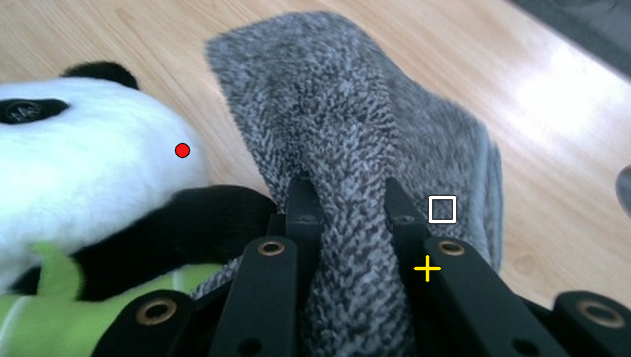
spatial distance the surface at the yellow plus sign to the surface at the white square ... 6.3 cm.
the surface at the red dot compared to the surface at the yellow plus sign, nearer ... The surface at the yellow plus sign.
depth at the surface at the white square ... 12.5 cm.
